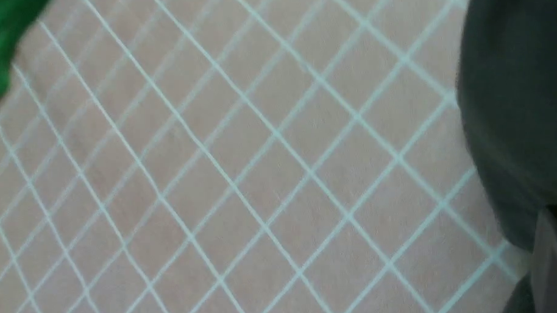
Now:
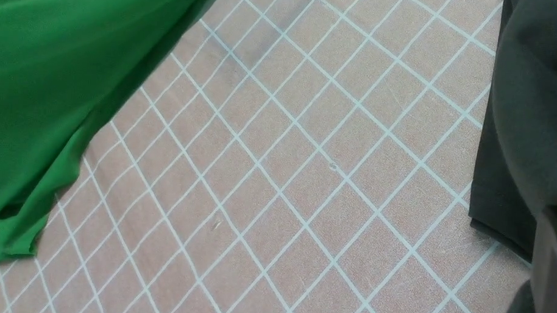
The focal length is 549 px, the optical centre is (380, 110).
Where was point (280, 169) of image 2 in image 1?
[242, 69]
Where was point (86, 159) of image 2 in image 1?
[17, 65]
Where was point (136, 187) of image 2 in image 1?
[78, 95]
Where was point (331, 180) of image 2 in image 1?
[301, 81]
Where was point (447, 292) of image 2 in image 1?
[440, 201]
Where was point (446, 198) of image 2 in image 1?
[436, 96]
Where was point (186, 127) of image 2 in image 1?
[127, 24]
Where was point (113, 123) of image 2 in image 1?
[44, 24]
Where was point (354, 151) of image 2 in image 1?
[326, 46]
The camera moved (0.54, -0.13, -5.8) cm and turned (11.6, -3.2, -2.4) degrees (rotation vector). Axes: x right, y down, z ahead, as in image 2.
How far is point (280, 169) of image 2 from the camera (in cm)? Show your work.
Same point in image 1: (242, 69)
Lens distortion: small
Without the rotation = (242, 69) rotated by (-11.6, 3.2, 2.4) degrees = (273, 175)
Shift in x = 273 - 280 = -7 px, too small to triangulate
Depth by eye ≈ 45.5 cm
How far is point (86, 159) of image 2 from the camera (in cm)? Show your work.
Same point in image 1: (17, 65)
Lens distortion: small
Without the rotation = (17, 65) rotated by (-11.6, 3.2, 2.4) degrees = (59, 162)
Shift in x = 59 - 86 = -27 px
Pixels from centre = 59 - 380 = -321 px
Depth = (focal length × move right - pixels from centre × move ahead) / shift = (549 × 0.54 - (-321) × (-5.8)) / (-27) = (296.46 - 1861.8) / (-27) = -1565.34 / (-27) = 58.0 cm
